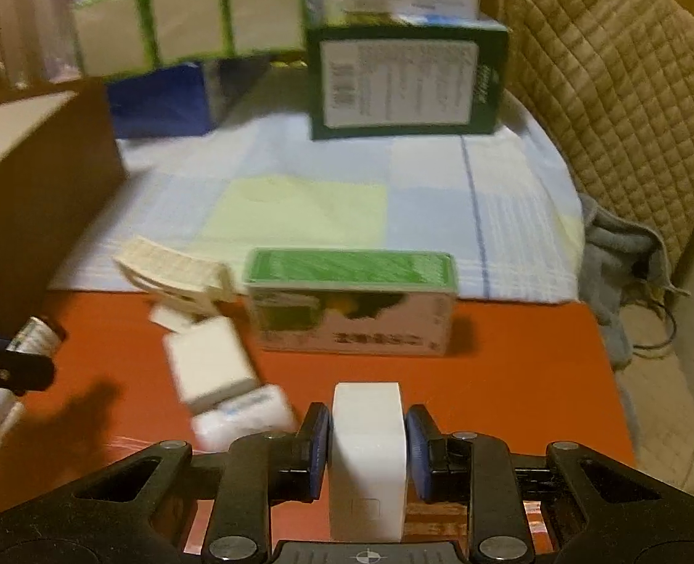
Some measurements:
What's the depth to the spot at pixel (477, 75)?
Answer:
Approximately 0.424 meters
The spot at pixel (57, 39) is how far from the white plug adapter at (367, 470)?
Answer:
Approximately 1.925 meters
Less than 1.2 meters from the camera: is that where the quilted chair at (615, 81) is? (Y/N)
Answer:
Y
